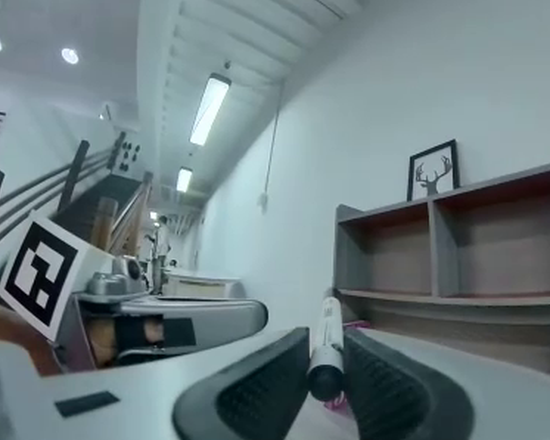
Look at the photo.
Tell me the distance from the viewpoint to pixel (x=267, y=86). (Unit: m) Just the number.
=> 2.123
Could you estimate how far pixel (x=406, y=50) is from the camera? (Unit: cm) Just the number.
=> 67.3
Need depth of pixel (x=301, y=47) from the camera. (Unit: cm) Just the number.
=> 162.1
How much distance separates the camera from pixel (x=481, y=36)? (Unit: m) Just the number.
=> 0.380
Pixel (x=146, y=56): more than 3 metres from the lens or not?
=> no
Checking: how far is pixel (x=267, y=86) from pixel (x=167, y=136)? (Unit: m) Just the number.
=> 1.921
